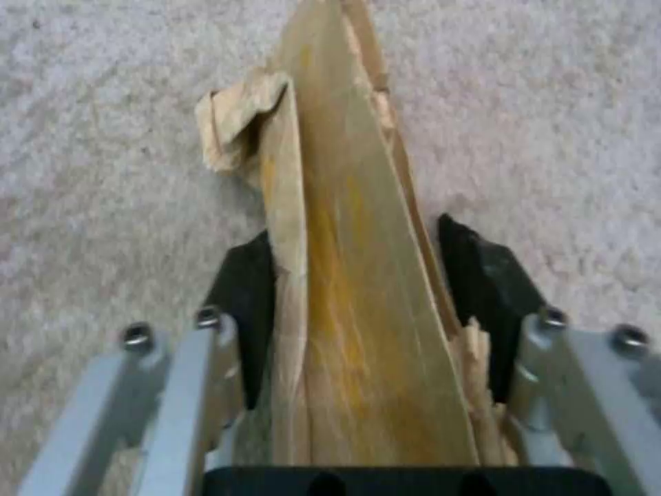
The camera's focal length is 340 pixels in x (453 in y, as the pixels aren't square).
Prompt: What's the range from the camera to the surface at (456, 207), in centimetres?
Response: 14.5cm

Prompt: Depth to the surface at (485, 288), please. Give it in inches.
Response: 3.9in

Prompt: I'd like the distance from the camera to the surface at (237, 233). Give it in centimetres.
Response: 14.1cm

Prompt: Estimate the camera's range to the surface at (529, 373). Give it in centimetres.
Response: 8.4cm

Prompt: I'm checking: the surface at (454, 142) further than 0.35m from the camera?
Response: no

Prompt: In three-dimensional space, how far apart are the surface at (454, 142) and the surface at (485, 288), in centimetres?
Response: 6.8cm

